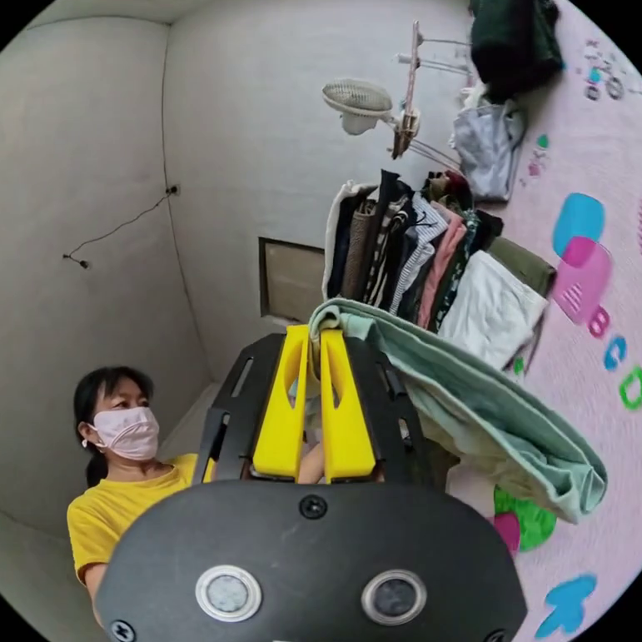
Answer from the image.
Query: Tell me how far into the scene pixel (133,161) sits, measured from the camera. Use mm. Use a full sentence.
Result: Along the camera's viewing axis, pixel (133,161) is 1728 millimetres out.
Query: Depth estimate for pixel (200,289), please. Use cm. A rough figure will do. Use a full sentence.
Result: The depth of pixel (200,289) is 316 centimetres.
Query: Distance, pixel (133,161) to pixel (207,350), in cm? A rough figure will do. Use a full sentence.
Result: In the real scene, pixel (133,161) and pixel (207,350) are separated by 334 centimetres, point to point.
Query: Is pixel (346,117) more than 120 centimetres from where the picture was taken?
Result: No.
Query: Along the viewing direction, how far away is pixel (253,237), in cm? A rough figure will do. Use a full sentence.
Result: Looking through the camera, pixel (253,237) is about 239 centimetres away.
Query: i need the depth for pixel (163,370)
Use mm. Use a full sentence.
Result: Relative to the camera, pixel (163,370) sits at a depth of 3275 millimetres.
